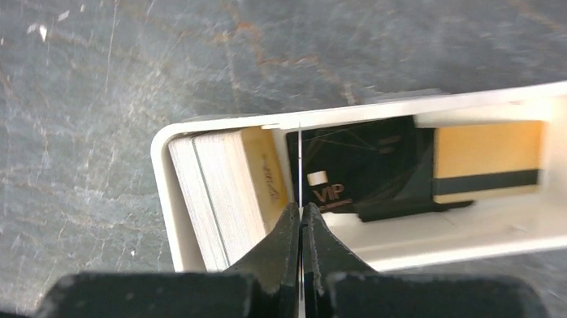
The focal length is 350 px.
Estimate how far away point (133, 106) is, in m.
0.237
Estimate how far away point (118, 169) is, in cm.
24.5
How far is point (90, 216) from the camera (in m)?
0.251
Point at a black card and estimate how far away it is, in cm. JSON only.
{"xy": [361, 156], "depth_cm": 23.9}
